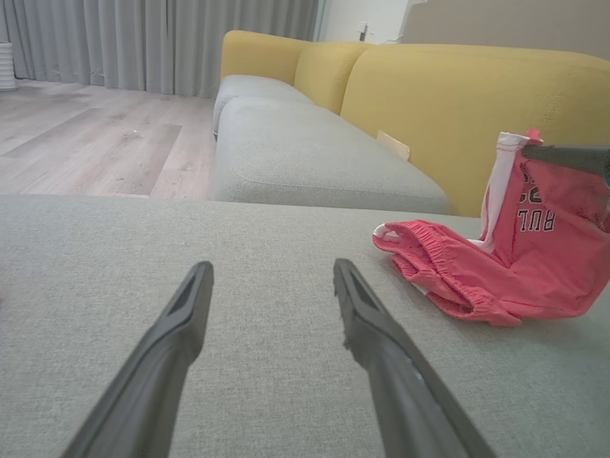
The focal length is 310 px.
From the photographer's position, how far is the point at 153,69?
3191 millimetres

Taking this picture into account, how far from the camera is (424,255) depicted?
1.021 feet

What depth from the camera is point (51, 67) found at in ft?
9.655

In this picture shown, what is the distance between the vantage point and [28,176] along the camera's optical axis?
3.789 ft

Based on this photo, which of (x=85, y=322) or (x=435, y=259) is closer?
(x=85, y=322)

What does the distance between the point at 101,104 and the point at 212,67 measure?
4.405 feet

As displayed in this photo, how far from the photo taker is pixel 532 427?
22.2 cm

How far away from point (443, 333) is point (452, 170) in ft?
2.238

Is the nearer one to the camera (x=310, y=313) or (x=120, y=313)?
(x=120, y=313)

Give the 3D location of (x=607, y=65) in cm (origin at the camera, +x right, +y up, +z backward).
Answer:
(59.9, 32.5, -65.0)

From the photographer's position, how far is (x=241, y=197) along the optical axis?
64.7cm

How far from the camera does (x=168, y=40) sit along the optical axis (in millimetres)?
3101

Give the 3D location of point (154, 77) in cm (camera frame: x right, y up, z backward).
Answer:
(-162.5, 163.6, -322.5)

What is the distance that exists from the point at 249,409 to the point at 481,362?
7.57 inches

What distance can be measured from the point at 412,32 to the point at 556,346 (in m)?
1.792

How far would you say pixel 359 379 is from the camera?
22.2cm

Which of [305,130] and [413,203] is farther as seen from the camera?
[305,130]

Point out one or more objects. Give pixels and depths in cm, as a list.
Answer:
- garment (501,266): 30.1 cm
